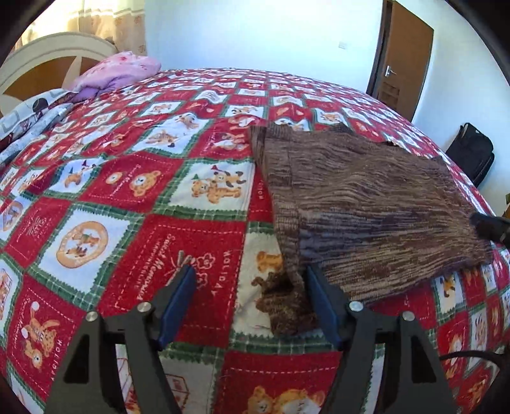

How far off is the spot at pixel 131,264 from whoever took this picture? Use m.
0.116

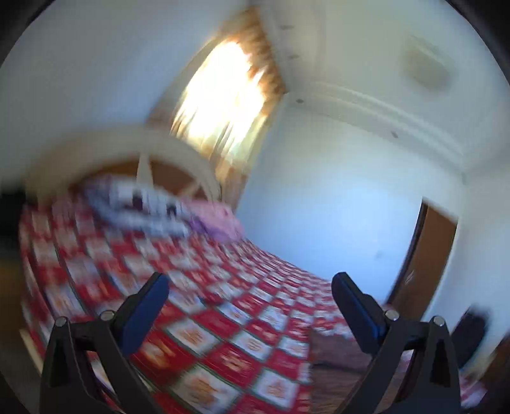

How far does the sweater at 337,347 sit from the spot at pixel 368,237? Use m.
2.271

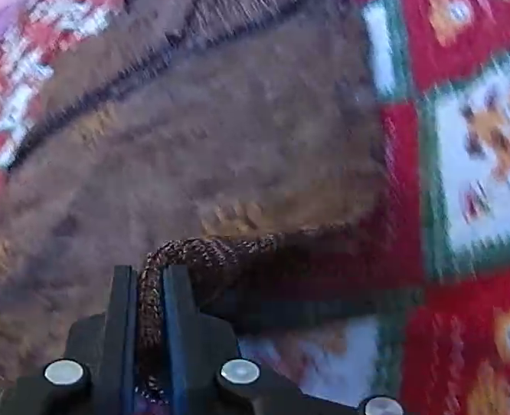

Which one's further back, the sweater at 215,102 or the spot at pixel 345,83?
sweater at 215,102

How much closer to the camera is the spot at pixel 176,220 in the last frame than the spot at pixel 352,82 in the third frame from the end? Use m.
1.356

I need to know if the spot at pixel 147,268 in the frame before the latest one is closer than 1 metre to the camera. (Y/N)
Y.

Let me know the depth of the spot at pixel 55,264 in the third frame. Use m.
0.333

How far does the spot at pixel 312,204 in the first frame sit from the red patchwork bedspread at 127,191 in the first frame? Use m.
0.168

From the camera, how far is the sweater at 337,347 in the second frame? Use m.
0.454

